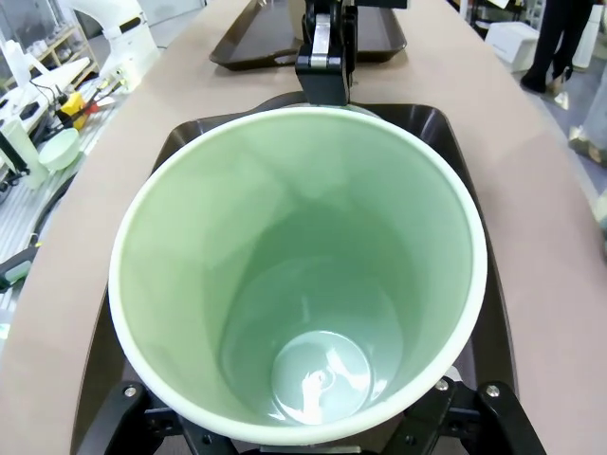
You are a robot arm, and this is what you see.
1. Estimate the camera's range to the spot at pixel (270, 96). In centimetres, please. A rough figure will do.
41 centimetres
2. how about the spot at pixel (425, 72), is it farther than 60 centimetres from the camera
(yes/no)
no
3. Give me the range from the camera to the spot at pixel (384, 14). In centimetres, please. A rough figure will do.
52 centimetres
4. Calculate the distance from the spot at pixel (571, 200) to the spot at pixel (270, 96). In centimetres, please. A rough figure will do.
36 centimetres
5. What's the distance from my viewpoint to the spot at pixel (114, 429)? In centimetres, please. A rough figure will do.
7 centimetres
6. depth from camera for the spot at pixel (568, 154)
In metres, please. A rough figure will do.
1.46 metres
